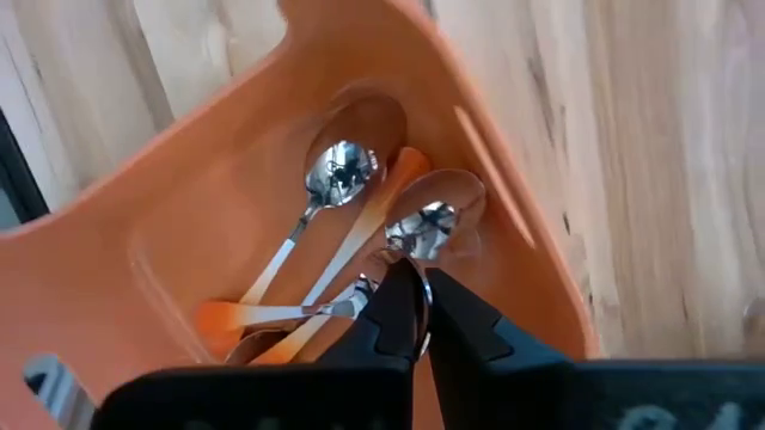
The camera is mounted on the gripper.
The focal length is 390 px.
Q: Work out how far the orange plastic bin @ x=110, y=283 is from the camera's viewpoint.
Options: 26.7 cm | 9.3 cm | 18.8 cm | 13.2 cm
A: 18.8 cm
